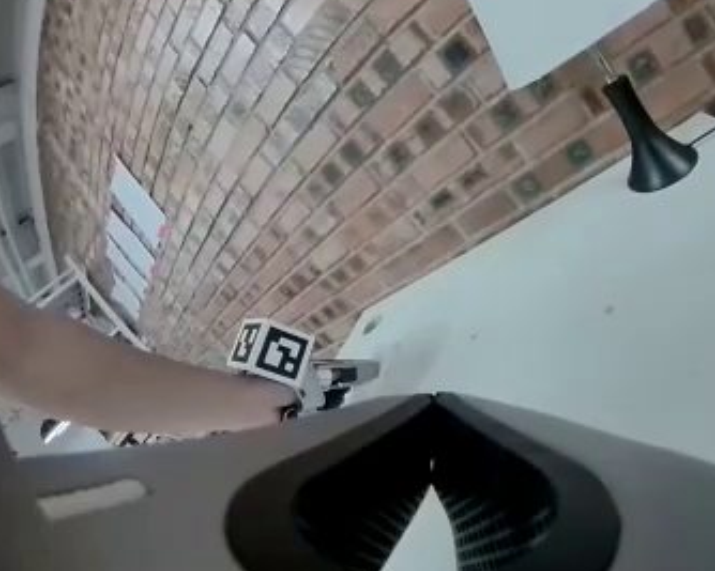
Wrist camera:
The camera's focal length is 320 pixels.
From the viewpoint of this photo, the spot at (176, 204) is 0.951 m away.
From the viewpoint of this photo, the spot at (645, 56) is 0.263 m away.
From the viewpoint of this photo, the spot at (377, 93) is 0.489 m away.
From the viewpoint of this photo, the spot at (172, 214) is 0.997 m away.
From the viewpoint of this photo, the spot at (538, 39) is 0.211 m away.
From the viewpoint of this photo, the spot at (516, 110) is 0.404 m away.
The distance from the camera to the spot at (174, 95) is 0.700 m.
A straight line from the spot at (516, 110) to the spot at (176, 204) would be 0.968 m long.
